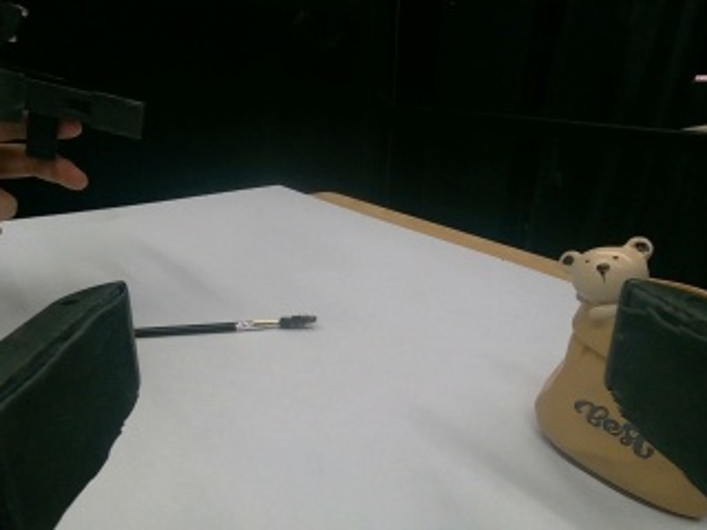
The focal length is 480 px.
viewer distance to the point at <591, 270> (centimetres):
20.3
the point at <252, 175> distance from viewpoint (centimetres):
146.6
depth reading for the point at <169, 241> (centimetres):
49.2
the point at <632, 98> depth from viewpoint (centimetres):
179.4
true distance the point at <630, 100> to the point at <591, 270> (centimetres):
193.3
